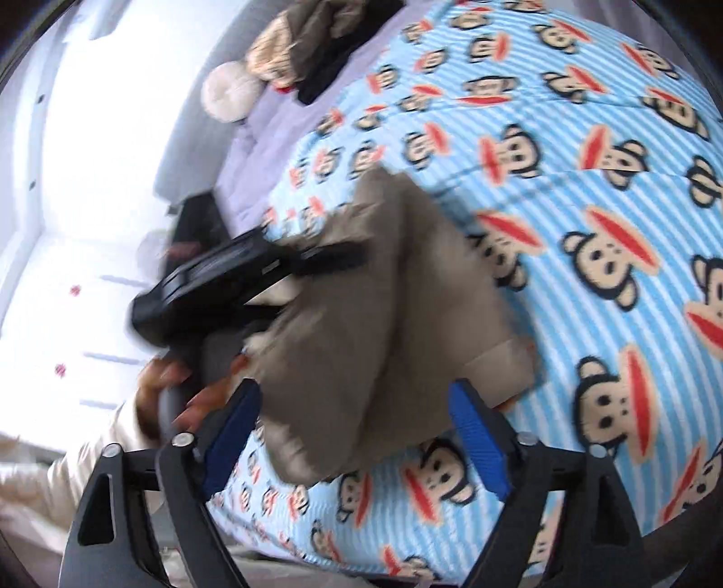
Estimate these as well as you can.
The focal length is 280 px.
Distance of point (166, 158) from camera < 3 m? (Y/N)
Y

Of point (550, 111) and point (154, 229), which lies nearer to the camera?
point (550, 111)

At what distance from the camera does point (119, 295) appear?
1.759 m

How far would I have to move to get from point (550, 111) to point (333, 105) in a straight line?
0.459 m

Which sits further from the lens, point (333, 105) or point (231, 110)?
point (231, 110)

How far does the camera sit from point (238, 278)?
0.157 m

how far apart point (238, 278) and point (154, 229)
2.609 m

